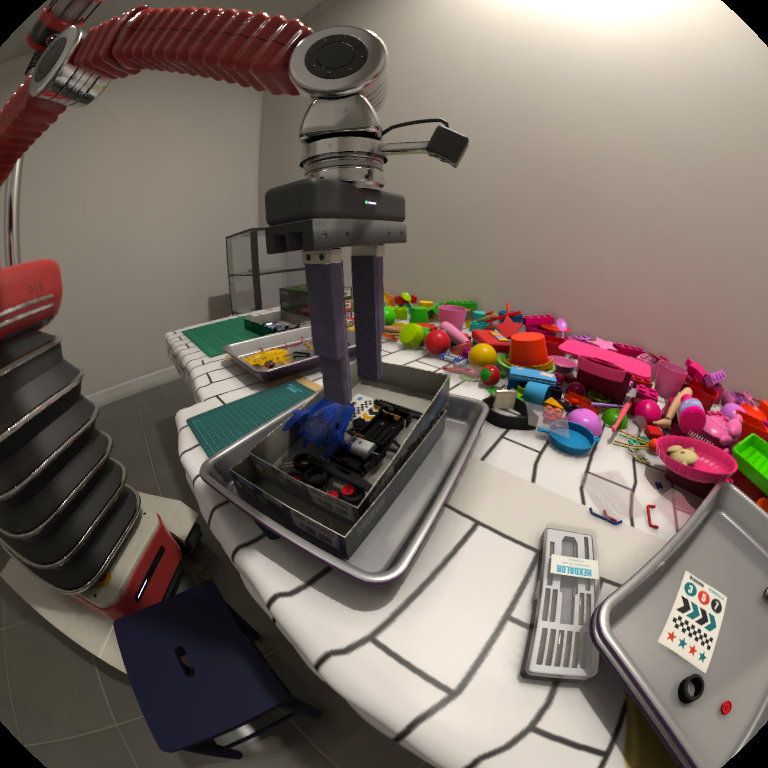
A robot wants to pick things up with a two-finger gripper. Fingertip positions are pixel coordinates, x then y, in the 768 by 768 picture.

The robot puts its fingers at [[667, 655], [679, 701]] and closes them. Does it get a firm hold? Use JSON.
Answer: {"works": false, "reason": "finger_hits_object"}

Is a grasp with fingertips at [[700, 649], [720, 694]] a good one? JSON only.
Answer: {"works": false, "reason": "misses"}

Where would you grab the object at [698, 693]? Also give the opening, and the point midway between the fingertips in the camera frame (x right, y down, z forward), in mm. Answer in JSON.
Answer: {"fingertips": [[683, 666], [692, 713]], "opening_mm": 45, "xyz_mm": [220, 221, 53]}

